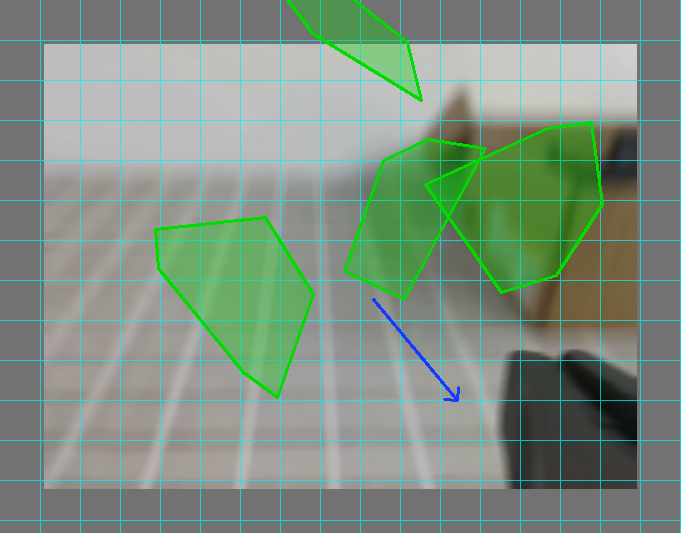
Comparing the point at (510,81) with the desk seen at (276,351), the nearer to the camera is the desk seen at (276,351).
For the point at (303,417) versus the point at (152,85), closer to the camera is the point at (303,417).
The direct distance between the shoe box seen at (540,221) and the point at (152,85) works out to forty-nine centimetres.
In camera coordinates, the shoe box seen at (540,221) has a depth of forty-one centimetres.
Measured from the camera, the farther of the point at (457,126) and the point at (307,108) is the point at (307,108).
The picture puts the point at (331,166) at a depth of seventy-five centimetres.
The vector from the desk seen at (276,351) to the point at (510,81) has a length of fifty centimetres.
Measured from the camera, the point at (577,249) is thirty-eight centimetres away.
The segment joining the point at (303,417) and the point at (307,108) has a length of forty-seven centimetres.
